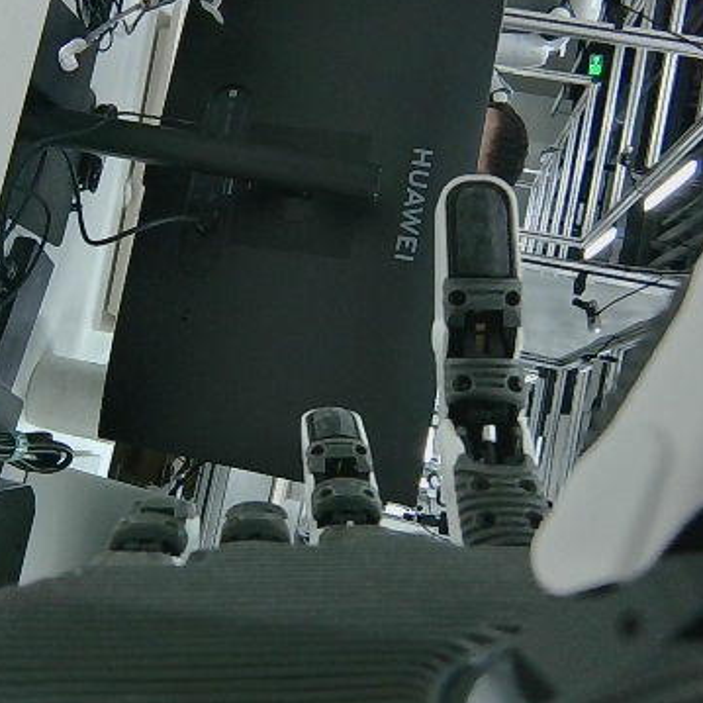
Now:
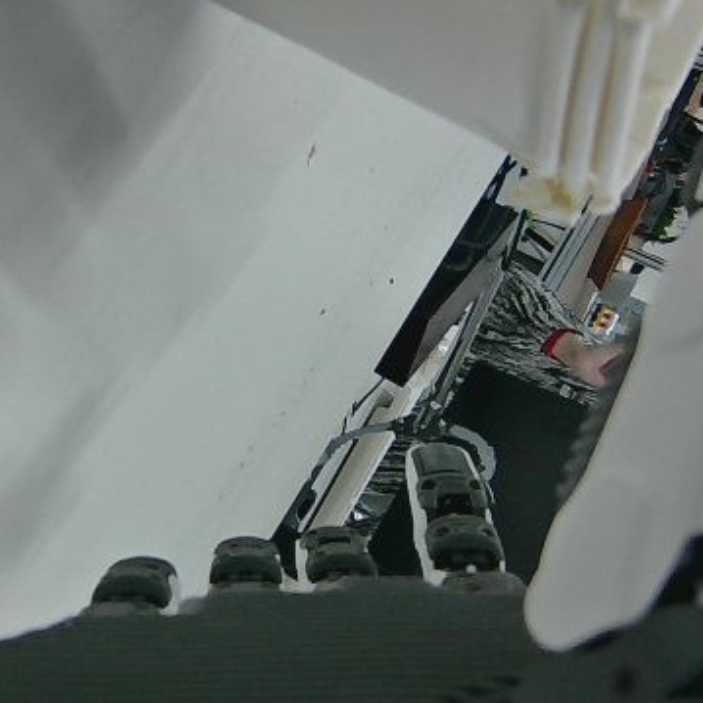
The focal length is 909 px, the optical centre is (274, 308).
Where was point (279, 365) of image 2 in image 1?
out of view
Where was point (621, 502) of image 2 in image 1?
on the gripper
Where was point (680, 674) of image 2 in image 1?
on the gripper
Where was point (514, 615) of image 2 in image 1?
on the gripper
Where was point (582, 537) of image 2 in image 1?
on the gripper
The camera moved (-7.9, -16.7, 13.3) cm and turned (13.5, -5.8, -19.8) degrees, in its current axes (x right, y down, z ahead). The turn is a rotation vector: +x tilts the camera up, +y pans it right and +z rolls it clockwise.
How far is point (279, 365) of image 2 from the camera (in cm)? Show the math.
Match in image 1: out of view, so can't triangulate
Depth: about 42.8 cm
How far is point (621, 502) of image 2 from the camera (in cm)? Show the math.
Match in image 1: it moves with the camera, so can't triangulate
Depth: about 8.1 cm
